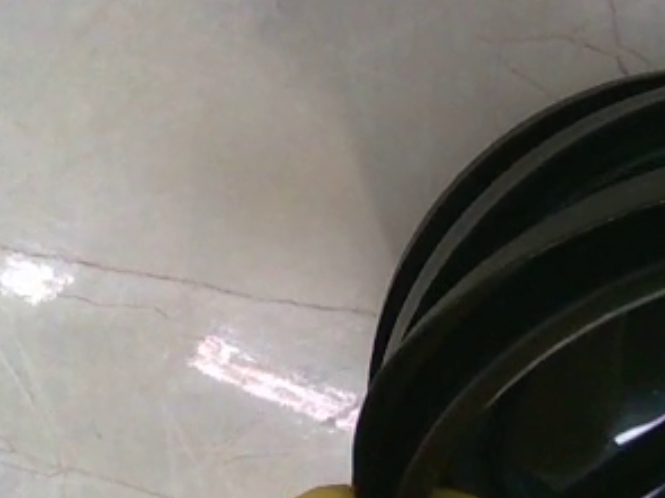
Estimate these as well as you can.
depth of point [569, 287]
Roughly is fine.

approx. 70 mm

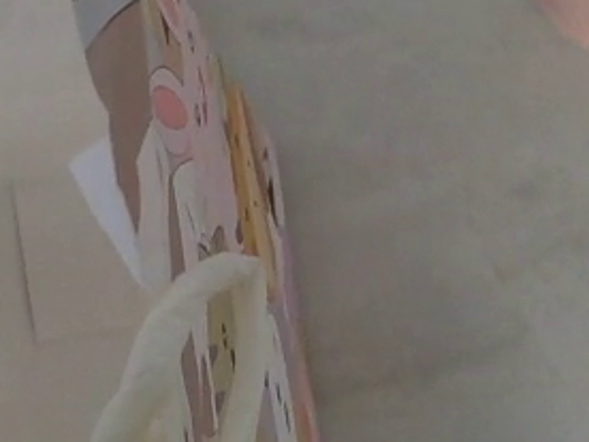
depth of point [122, 440]
Roughly is fine.

approx. 84 mm

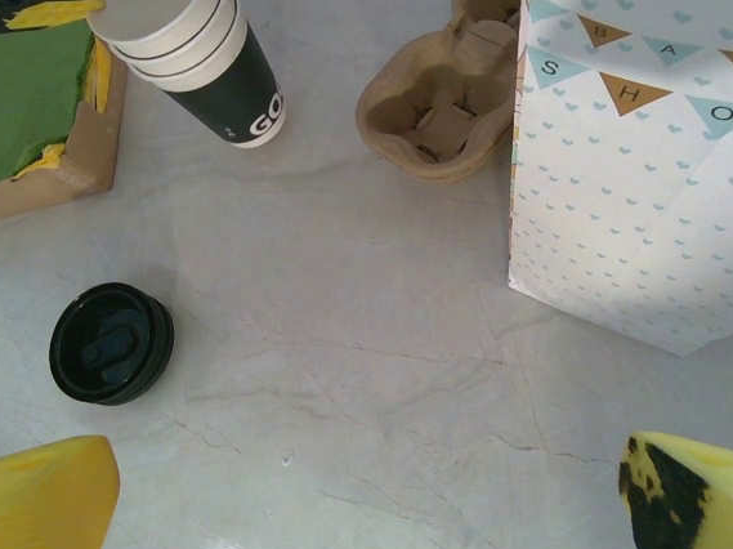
depth of point [160, 143]
Roughly is fine.

approx. 479 mm

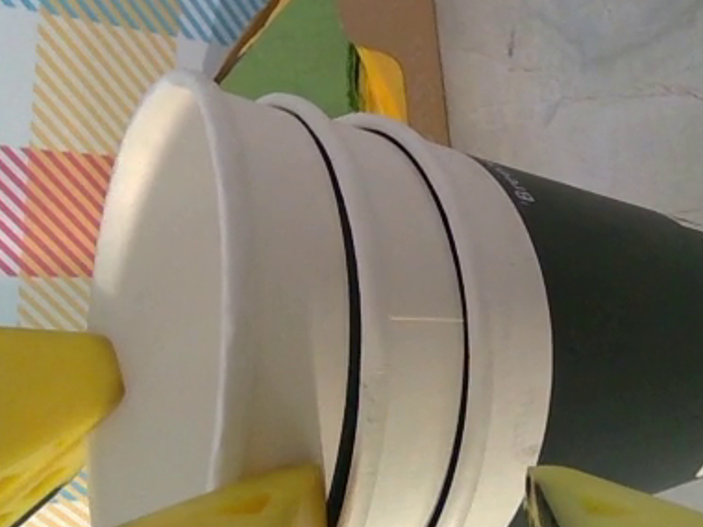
depth of point [121, 416]
Roughly is fine.

approx. 149 mm

